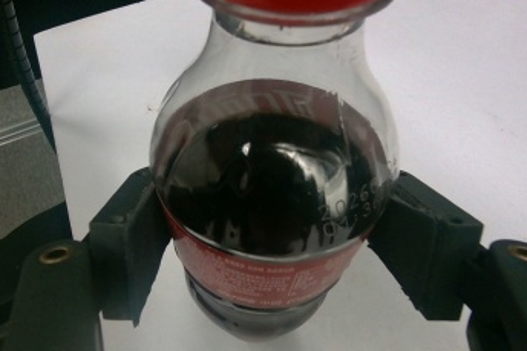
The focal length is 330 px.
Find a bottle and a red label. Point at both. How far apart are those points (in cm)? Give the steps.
Bottle: pixel (274, 147), depth ~ 6.7 cm
Red label: pixel (258, 284), depth ~ 8.0 cm
Gap across the image ~ 3.2 cm
Depth gap = 8.0 - 6.7 = 1.3 cm
Distance = sqrt(gap across the image**2 + depth gap**2) = sqrt(3.2**2 + 1.3**2) = 3.5 cm
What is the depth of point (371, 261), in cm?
19.0
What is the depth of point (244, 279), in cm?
8.0
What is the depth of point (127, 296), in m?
0.07
